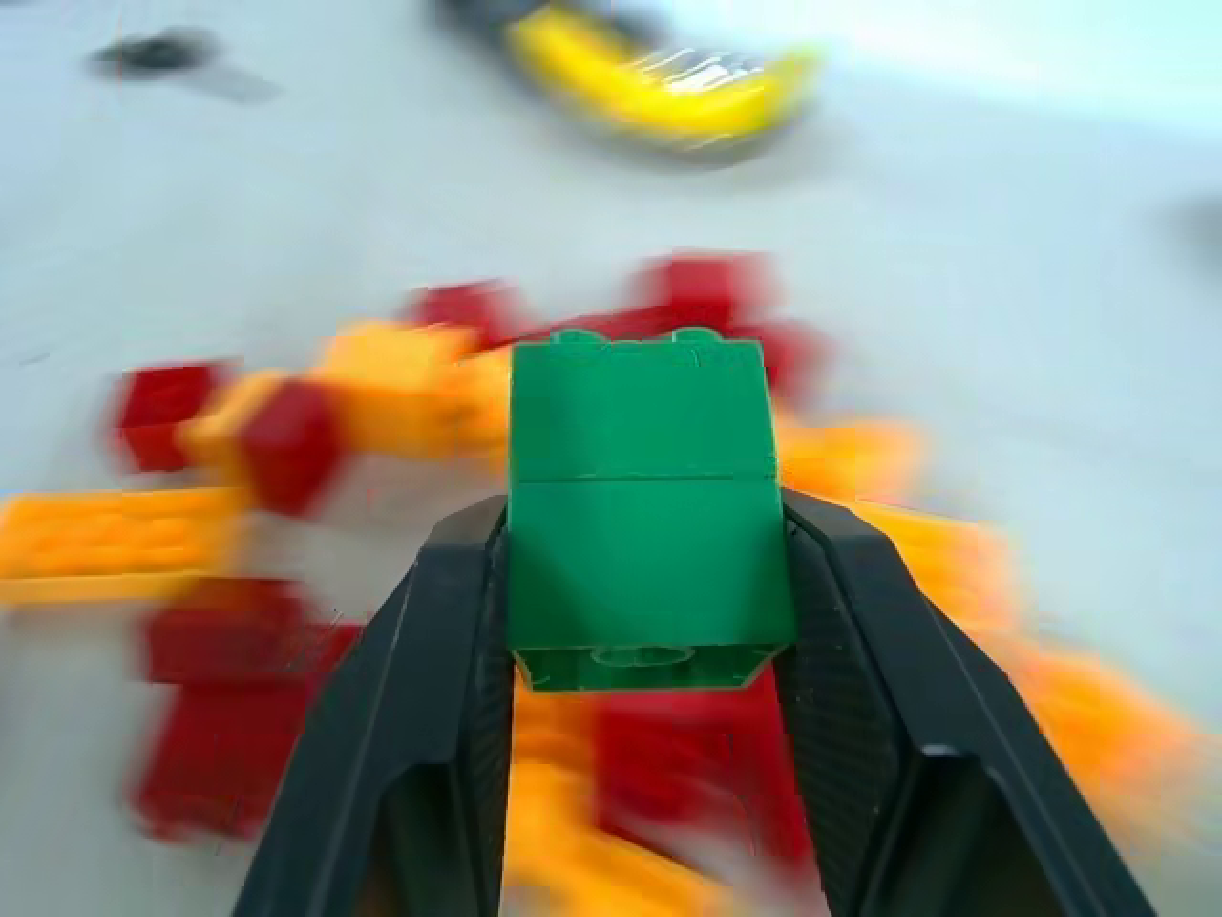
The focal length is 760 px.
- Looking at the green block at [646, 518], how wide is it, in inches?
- About 1.3 in, judging by the image.
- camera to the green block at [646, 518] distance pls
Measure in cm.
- Estimated at 8.8 cm.
